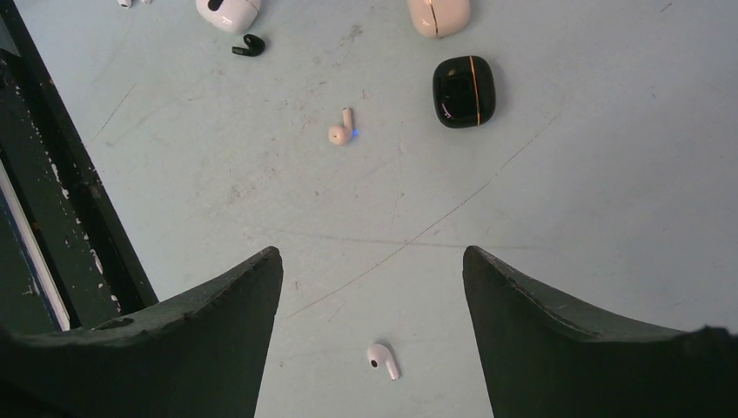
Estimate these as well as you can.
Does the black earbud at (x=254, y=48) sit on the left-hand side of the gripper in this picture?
Yes.

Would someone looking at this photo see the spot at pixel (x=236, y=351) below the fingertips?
Yes.

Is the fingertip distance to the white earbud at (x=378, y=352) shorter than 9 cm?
No.

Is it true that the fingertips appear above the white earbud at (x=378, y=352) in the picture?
Yes.

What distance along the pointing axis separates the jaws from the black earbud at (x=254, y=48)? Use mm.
228 mm.

